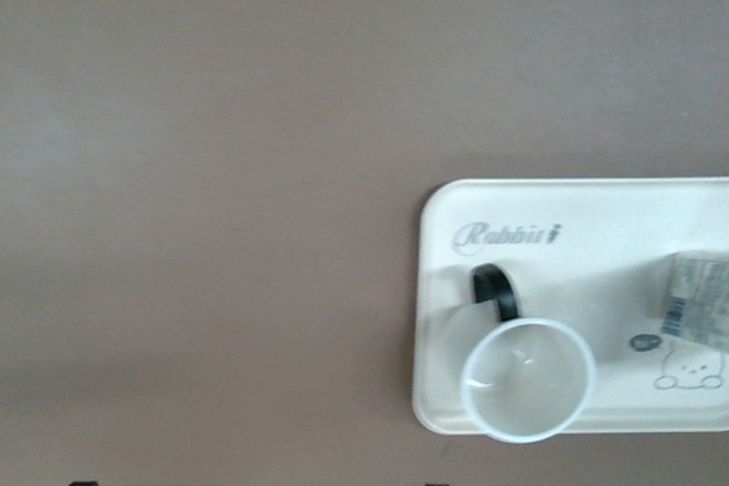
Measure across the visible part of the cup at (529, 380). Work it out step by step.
Real span ≈ 11.8 cm
Endpoints: (452, 317), (574, 418)
Span in the image = √((574 − 452)² + (418 − 317)²) = 158 px
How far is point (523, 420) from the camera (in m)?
0.43
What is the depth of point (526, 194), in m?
0.43
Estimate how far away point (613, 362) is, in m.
0.47
